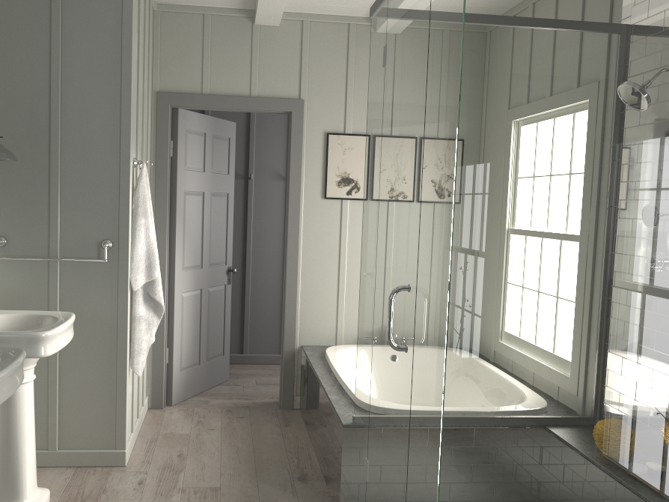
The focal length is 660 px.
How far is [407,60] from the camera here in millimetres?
2352

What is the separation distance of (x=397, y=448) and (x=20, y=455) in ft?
5.74

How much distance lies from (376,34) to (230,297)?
9.82 ft

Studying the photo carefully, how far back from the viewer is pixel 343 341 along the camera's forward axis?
15.7 ft

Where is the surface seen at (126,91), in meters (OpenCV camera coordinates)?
(-1.09, -0.84, 3.43)

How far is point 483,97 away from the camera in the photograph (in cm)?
183

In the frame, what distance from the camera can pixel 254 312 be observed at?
5976mm

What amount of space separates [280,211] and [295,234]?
134 centimetres

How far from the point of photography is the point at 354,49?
4630 mm

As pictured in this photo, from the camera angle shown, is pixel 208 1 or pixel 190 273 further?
pixel 190 273

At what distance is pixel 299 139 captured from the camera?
4.60 m

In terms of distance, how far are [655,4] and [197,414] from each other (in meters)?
3.67

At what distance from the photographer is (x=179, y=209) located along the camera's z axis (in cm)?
460

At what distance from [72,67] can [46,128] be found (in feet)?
1.15

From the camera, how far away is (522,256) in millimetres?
1885

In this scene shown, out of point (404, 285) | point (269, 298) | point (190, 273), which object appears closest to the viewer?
point (404, 285)

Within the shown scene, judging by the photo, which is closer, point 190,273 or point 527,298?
point 527,298

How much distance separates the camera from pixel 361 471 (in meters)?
2.91

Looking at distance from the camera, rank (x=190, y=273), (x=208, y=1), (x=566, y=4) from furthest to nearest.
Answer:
(x=190, y=273) → (x=208, y=1) → (x=566, y=4)

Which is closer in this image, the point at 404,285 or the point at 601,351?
the point at 601,351

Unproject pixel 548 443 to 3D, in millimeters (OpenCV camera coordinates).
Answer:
(614, 552, 1941)

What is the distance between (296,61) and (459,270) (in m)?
3.11

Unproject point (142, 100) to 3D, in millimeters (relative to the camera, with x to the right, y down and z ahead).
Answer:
(-1165, -912, 3960)
